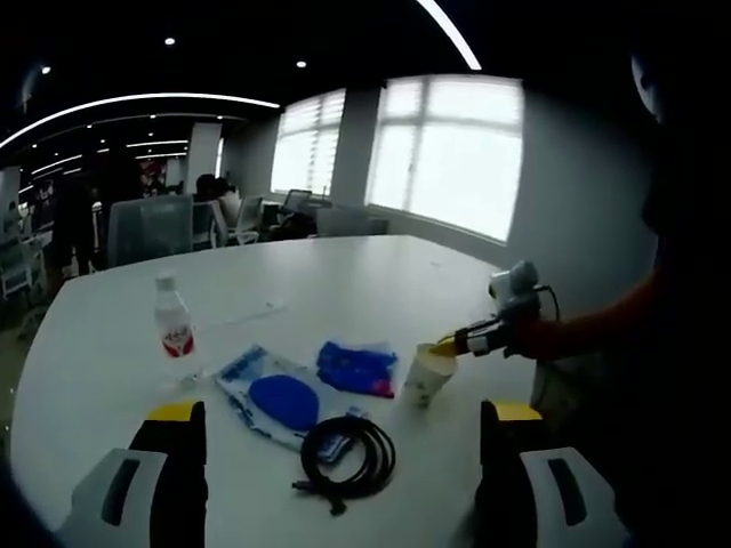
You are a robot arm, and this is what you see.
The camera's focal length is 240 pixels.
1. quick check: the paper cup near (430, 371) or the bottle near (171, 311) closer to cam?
the bottle
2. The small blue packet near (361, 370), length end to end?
around 12.2 centimetres
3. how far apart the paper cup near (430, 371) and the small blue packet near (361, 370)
around 11.9 centimetres
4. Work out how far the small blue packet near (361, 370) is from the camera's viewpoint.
around 38.3 centimetres
